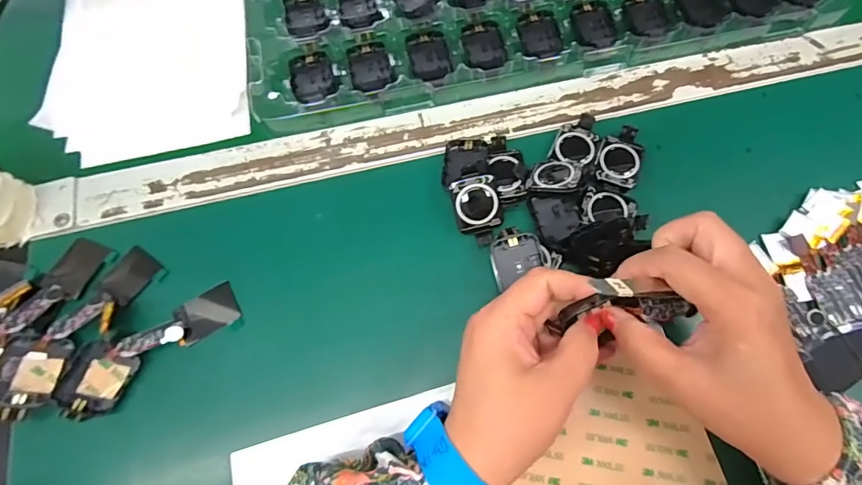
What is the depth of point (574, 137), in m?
0.359
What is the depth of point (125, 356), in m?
0.294
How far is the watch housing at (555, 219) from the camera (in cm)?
33.9
